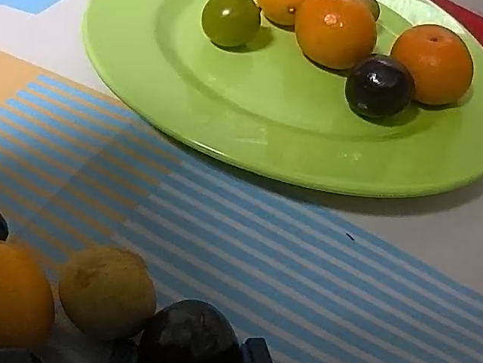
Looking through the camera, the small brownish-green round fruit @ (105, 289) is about 114 mm away.
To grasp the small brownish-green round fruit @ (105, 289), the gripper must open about 25 mm.
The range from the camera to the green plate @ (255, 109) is 187 mm.
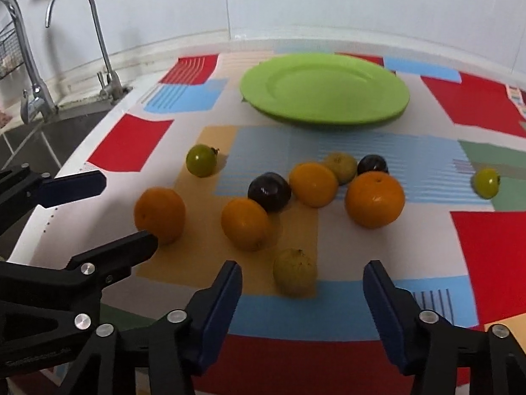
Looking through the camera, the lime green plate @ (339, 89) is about 326 mm away.
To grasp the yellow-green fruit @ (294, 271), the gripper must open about 26 mm.
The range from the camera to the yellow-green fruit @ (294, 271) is 144 mm.
